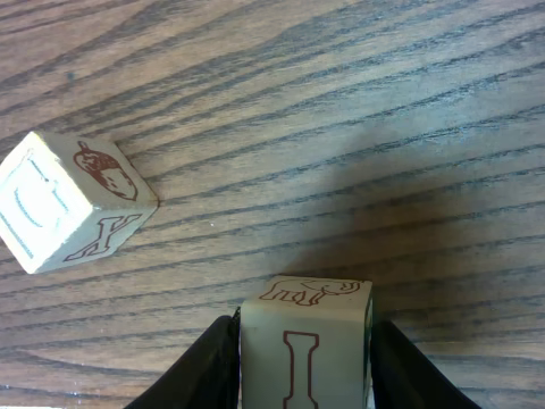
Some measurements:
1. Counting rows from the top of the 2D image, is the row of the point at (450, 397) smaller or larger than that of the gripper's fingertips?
larger
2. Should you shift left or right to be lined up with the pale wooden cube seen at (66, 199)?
left
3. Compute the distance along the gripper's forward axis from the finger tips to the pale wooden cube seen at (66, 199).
2 cm
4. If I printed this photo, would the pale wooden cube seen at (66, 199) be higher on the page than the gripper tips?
yes
